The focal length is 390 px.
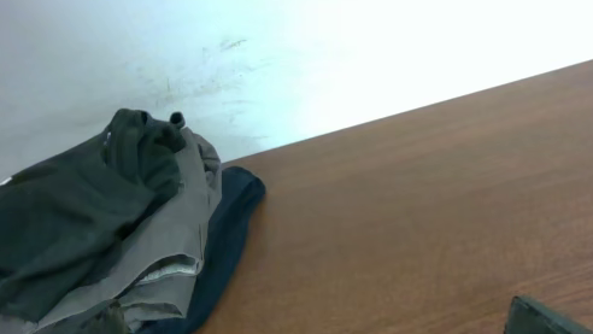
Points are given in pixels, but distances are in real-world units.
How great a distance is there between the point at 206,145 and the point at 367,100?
0.860 ft

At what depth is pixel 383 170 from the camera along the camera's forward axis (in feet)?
1.562

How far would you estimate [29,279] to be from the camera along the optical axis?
0.298 m

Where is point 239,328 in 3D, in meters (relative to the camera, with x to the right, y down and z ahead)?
(-0.047, 0.133, 0.320)

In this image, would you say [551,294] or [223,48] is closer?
[551,294]

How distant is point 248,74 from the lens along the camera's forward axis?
22.91 inches

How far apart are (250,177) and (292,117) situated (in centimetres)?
17.2

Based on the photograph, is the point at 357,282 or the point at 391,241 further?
the point at 391,241

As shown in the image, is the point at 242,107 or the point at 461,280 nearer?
the point at 461,280

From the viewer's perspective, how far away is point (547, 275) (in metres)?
0.278

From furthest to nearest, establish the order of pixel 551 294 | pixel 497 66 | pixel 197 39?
pixel 497 66
pixel 197 39
pixel 551 294

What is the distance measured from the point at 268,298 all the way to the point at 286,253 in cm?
5.7

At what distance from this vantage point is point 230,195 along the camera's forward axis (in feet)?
1.429

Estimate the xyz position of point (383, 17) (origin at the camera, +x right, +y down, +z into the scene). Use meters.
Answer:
(0.125, -0.213, 0.557)

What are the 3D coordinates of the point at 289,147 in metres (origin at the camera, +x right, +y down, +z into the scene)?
(-0.009, -0.029, 0.610)

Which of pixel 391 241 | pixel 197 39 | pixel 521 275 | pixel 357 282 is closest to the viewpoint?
pixel 521 275

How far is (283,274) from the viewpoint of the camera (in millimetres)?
364

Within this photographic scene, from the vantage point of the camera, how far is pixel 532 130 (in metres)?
0.460

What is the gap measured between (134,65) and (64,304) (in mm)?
365

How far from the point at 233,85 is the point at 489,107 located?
1.224ft

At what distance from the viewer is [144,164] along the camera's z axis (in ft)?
1.233

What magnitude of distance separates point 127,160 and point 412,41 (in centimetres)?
42.7

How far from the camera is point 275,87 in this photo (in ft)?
1.946
